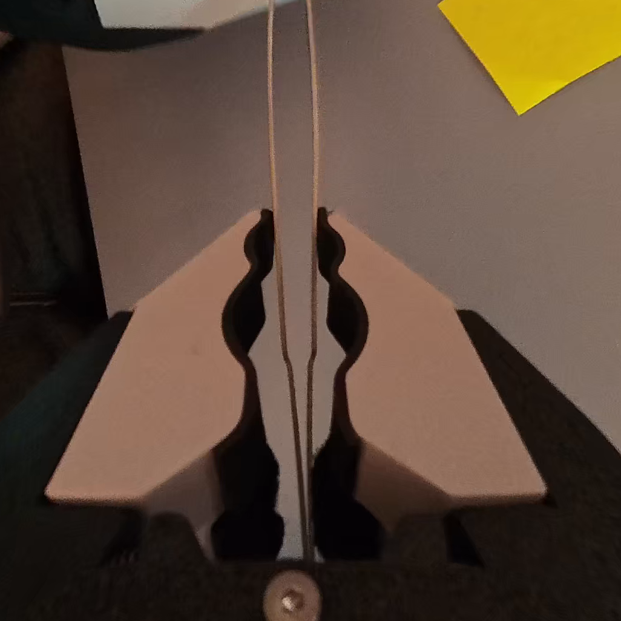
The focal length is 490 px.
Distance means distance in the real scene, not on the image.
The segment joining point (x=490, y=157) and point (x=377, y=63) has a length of 8.0 centimeters.
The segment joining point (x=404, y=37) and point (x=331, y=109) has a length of 5.4 centimeters.
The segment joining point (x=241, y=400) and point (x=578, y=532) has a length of 4.8 centimeters.
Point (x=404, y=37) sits 25.1 centimeters from the camera.
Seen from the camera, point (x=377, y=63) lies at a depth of 25.4 centimeters.
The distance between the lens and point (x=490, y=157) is 23.6 centimeters.
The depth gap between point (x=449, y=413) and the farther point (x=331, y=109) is 18.2 centimeters.
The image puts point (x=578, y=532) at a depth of 6.3 centimeters.
